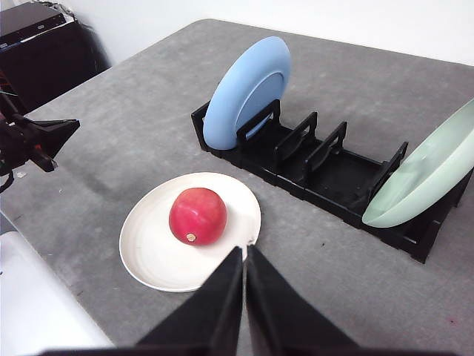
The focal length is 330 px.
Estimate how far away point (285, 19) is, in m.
0.926
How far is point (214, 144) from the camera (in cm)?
52.9
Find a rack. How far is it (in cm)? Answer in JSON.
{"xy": [324, 174], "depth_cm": 52.5}
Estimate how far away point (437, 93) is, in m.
0.642
